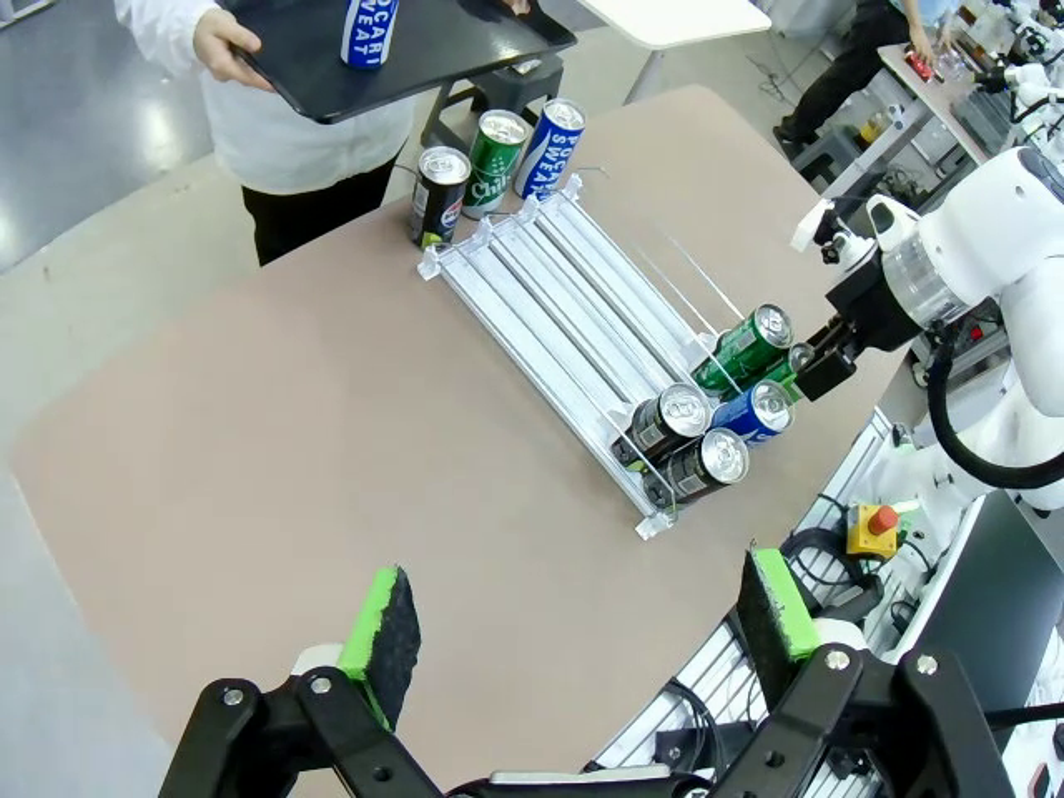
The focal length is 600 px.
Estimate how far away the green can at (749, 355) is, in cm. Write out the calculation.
True size ≈ 5.8 cm
Opposite edges: (726, 332), (765, 371)
Size in the image = √((765 - 726)² + (371 - 332)²) = 55 px
Depth = focal length · true size / size in the image = 600 · 5.8 / 55 = 63.3 cm
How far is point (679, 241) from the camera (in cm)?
77.8
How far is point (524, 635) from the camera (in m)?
0.534
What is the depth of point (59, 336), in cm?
128.7
